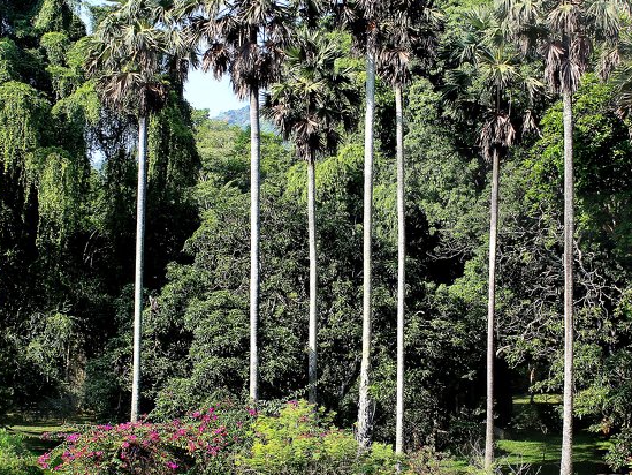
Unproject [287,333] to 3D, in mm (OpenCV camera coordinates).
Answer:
(-839, 2806, 35035)

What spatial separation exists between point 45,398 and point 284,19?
47.1 ft

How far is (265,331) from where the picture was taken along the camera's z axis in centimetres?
3520

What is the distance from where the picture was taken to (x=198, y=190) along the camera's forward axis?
4039 cm

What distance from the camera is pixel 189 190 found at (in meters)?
40.3

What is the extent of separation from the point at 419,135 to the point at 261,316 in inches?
338

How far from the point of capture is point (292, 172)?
132 ft

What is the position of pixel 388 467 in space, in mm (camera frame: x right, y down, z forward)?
(1621, 5132, 26767)

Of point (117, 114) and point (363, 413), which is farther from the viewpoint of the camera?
point (117, 114)

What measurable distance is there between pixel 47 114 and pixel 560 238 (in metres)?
16.0

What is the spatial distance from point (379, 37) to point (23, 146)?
1117 centimetres

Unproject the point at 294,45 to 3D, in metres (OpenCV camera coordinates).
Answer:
(-0.62, -5.44, 34.22)

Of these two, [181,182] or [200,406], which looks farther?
[181,182]

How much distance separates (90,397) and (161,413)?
14.1ft

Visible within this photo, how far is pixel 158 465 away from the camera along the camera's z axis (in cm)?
2631

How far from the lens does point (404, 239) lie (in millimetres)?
34290

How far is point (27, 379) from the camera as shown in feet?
118

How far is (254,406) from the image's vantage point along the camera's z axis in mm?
30207

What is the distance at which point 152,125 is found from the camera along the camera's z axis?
37.1 m

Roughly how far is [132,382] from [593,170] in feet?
51.2

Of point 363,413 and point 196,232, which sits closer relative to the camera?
point 363,413
